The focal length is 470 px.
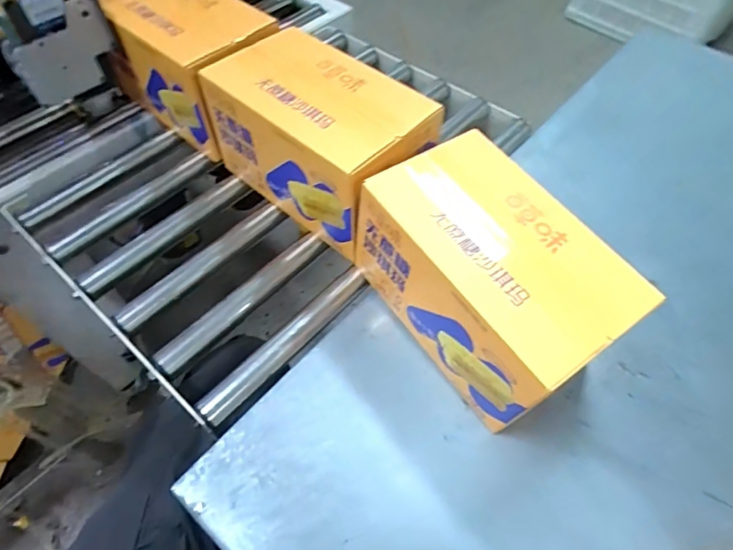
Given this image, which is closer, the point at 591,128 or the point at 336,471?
the point at 336,471

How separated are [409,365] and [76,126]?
0.557 meters

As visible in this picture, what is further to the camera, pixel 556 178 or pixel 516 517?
pixel 556 178

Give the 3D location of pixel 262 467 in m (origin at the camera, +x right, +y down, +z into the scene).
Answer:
(-0.090, 0.167, 0.409)

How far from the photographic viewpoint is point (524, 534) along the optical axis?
38.1 centimetres

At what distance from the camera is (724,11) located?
5.308 ft

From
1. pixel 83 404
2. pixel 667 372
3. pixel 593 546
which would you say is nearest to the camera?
pixel 593 546

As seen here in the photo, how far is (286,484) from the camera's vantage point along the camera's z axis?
1.308 feet

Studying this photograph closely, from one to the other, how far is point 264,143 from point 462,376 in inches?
11.86

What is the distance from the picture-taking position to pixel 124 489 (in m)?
0.490

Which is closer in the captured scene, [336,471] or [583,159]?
[336,471]

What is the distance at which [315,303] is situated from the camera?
495 mm

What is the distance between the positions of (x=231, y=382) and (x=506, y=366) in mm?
252

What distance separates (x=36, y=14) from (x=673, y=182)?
748 mm

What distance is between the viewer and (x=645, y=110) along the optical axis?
25.21 inches

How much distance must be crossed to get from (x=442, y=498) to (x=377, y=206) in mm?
252

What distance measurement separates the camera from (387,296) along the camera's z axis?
473mm

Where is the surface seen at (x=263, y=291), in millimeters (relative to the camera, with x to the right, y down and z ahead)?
(-109, 18, 501)

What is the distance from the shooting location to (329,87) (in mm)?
473

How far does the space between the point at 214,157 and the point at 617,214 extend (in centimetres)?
50.8

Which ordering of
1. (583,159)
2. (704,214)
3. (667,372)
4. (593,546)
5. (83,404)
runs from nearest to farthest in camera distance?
(593,546), (667,372), (704,214), (583,159), (83,404)

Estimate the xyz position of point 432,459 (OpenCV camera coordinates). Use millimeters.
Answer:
(58, 161, 413)

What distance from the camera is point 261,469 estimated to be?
1.338ft
